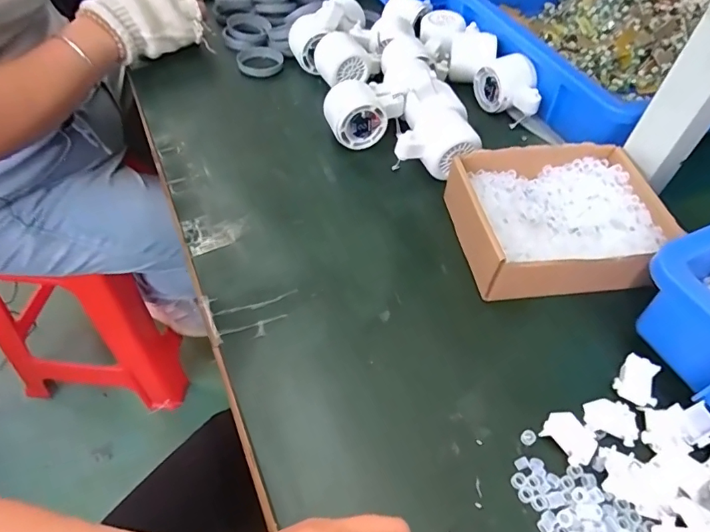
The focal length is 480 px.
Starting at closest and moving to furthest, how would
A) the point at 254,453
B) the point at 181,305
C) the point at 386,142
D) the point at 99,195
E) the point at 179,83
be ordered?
the point at 254,453 < the point at 386,142 < the point at 179,83 < the point at 99,195 < the point at 181,305

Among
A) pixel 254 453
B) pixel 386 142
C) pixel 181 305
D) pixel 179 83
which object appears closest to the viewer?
pixel 254 453

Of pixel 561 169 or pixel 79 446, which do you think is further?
pixel 79 446

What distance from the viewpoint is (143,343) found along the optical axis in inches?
41.20

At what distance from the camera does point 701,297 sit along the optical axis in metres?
0.33

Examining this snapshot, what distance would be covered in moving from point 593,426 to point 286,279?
0.25 meters

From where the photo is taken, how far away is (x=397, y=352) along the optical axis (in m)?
0.37

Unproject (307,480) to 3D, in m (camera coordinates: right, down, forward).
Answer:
(-0.031, 0.139, 0.312)

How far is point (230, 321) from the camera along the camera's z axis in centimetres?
37.1

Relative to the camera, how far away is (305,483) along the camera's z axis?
31.1 centimetres

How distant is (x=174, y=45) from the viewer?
598 millimetres

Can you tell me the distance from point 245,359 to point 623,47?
0.65m

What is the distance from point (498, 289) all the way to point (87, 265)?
1.912 feet

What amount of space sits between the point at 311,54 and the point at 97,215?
372 millimetres

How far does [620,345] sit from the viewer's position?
375mm

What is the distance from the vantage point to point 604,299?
16.21 inches

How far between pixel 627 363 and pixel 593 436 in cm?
7.1

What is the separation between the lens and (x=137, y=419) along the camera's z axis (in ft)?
3.55

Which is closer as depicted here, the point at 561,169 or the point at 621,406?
the point at 621,406

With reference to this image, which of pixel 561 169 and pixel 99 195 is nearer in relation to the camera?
pixel 561 169

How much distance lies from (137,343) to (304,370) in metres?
0.82

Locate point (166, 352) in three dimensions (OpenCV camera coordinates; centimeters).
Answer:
(-42.3, 19.4, 107.9)

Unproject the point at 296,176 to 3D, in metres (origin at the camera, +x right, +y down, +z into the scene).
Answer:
(-0.060, -0.092, 0.492)
